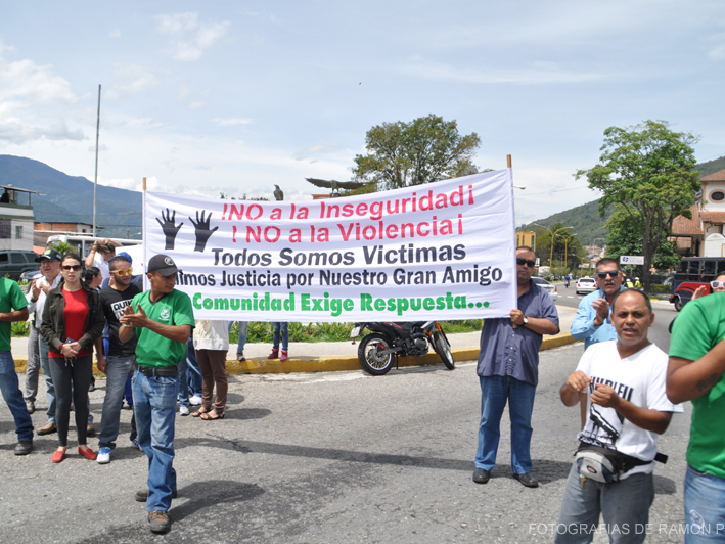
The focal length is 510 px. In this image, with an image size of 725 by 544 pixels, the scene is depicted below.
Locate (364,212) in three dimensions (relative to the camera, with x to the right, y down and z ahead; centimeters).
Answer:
(2, -57, 489)

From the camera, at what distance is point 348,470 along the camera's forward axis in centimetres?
465

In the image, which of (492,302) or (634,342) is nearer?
(634,342)

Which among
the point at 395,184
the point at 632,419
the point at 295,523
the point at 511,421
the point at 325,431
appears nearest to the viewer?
the point at 632,419

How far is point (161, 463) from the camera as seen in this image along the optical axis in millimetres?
3665

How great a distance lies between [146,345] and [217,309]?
125 cm

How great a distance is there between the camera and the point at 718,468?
209 cm

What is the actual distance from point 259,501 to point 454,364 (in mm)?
6535

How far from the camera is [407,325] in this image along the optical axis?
9311mm

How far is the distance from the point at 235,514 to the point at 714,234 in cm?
5299

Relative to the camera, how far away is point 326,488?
168 inches

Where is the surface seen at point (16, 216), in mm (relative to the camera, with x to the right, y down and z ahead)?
(-37127, -5991, 54214)

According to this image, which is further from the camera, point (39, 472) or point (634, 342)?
point (39, 472)

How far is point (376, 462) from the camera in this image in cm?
486

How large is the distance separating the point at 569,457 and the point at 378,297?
244cm

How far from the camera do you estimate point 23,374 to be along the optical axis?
8.66 m

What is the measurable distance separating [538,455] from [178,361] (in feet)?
11.6

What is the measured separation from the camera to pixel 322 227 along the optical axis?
196 inches

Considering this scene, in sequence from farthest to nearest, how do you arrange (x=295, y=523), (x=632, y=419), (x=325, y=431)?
1. (x=325, y=431)
2. (x=295, y=523)
3. (x=632, y=419)

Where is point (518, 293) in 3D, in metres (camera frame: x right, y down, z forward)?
(1.41, 0.20, 4.66)

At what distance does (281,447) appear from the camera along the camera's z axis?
5275 mm

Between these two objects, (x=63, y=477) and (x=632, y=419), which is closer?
(x=632, y=419)

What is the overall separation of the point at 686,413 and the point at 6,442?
27.1 feet
